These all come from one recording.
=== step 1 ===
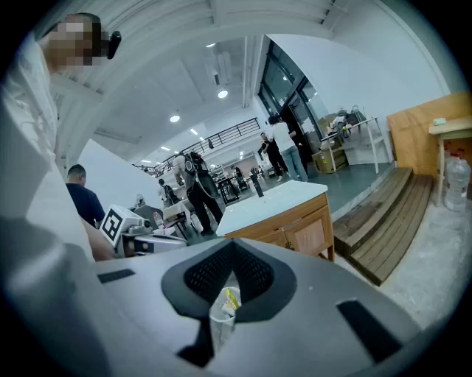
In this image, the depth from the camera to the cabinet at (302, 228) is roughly 16.8 inches.
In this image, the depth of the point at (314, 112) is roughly 101.8 inches.
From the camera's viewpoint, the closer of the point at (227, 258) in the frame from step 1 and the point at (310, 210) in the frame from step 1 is the point at (227, 258) in the frame from step 1.
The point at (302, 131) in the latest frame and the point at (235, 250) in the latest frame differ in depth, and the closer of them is the point at (235, 250) in the latest frame.
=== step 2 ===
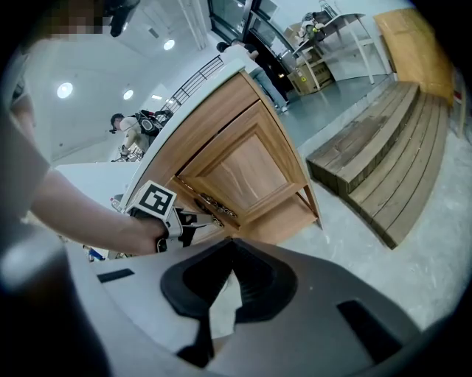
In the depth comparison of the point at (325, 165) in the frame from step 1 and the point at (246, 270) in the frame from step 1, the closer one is the point at (246, 270) in the frame from step 1.
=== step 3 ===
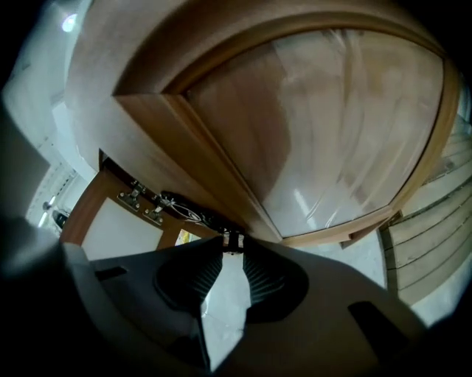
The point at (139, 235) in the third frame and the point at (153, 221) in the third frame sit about 2.1 inches from each other.
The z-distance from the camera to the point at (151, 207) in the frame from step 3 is 10.2 inches.
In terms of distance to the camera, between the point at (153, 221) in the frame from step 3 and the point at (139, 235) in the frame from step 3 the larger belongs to the point at (153, 221) in the frame from step 3.
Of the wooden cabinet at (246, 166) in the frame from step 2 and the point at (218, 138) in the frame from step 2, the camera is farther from the wooden cabinet at (246, 166) in the frame from step 2.
